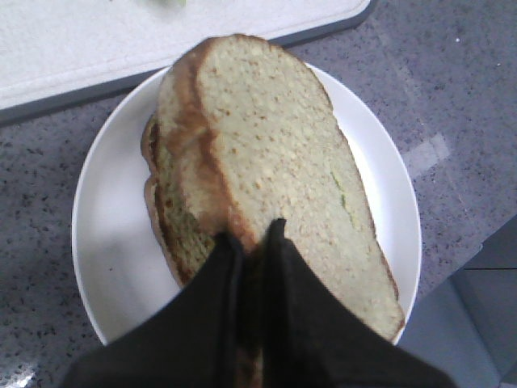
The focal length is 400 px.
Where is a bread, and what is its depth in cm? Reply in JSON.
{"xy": [252, 149], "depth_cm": 12.9}
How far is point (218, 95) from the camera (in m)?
0.126
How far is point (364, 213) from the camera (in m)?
0.176
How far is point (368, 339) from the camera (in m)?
0.070
